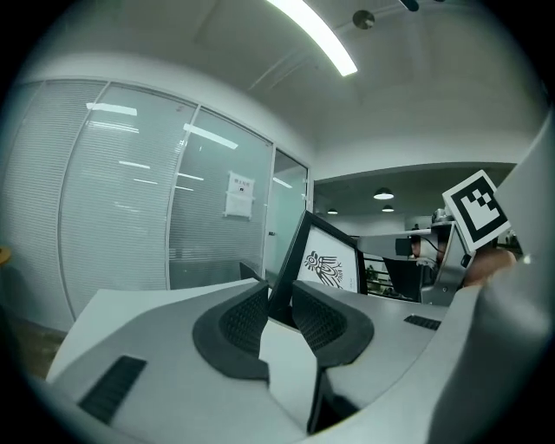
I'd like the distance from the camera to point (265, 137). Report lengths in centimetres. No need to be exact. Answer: 166 cm
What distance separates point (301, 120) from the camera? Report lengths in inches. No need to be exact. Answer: 89 in
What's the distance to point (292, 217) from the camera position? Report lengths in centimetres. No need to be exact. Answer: 246 cm
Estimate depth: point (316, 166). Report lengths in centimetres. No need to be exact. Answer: 256 cm
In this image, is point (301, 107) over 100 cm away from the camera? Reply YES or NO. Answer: YES
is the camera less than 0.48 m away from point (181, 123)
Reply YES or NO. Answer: NO
